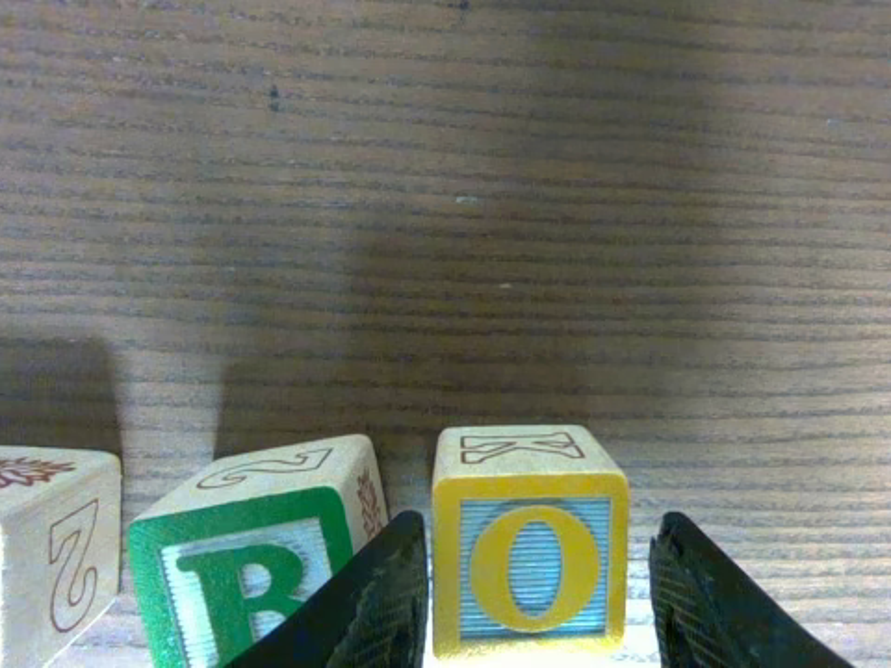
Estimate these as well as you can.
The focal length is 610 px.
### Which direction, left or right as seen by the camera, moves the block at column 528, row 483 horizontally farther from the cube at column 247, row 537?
right

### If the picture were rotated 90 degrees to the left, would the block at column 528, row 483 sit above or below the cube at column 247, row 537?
above

